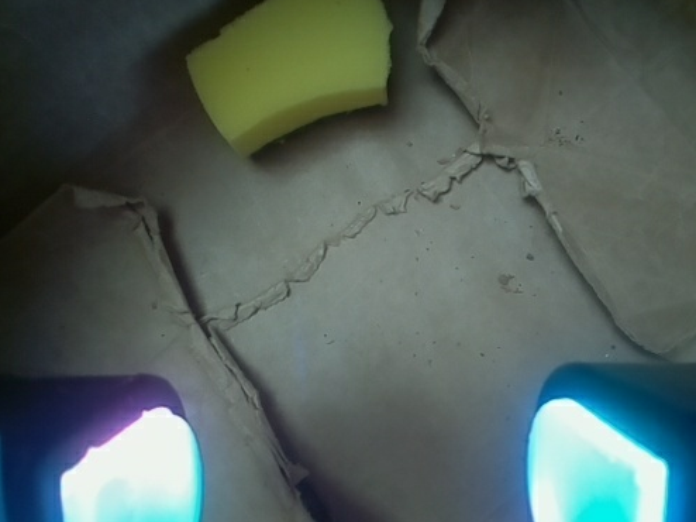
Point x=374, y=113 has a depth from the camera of 15.2 centimetres.
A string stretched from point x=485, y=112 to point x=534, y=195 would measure 3.0 centimetres.
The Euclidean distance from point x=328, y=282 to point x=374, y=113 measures 5.8 centimetres.
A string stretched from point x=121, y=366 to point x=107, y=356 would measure 0.5 centimetres.
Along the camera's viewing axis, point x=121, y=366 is 14.1 centimetres out.
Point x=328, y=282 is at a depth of 14.7 centimetres.
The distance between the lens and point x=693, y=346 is 13.6 centimetres.
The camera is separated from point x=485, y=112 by 14.4 centimetres.
